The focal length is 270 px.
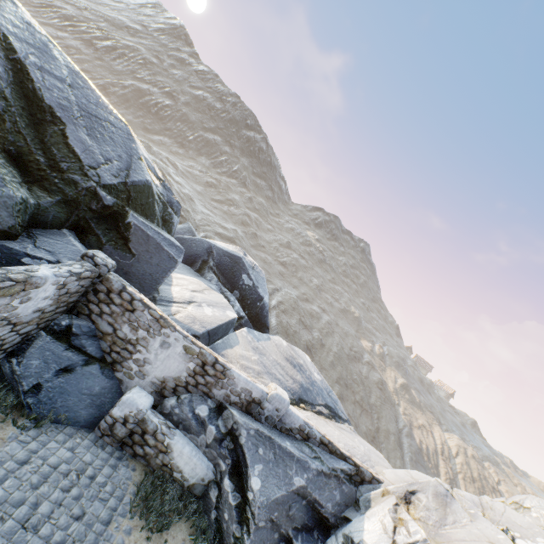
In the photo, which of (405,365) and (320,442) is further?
(405,365)

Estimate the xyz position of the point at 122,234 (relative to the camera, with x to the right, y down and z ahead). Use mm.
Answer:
(-5103, -1294, 9305)

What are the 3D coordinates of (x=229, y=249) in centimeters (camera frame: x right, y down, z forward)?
(-275, -145, 1745)

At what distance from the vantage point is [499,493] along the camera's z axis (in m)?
42.7

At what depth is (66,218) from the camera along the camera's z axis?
8219 mm

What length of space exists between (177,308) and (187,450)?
4.91 metres

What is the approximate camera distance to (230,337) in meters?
11.6

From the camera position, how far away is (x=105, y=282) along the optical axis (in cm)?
718

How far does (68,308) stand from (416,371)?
261 feet

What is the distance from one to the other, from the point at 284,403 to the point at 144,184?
31.3ft

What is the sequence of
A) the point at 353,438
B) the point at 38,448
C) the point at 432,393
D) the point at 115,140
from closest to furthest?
1. the point at 38,448
2. the point at 115,140
3. the point at 353,438
4. the point at 432,393

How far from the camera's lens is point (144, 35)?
250 feet

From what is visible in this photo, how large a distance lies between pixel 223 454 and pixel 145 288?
239 inches

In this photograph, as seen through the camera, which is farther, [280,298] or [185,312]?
[280,298]

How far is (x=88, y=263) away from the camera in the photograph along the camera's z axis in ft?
22.7

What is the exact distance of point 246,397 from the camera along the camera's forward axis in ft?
26.1

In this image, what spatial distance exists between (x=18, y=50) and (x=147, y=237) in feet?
20.6

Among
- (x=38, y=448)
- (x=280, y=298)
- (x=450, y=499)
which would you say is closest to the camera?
(x=38, y=448)

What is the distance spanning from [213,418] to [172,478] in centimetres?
165

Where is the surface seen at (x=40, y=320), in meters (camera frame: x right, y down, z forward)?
(-5.32, 1.12, 6.25)

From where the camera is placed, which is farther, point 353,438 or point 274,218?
point 274,218

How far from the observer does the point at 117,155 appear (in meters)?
9.93

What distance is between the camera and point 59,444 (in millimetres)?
5945
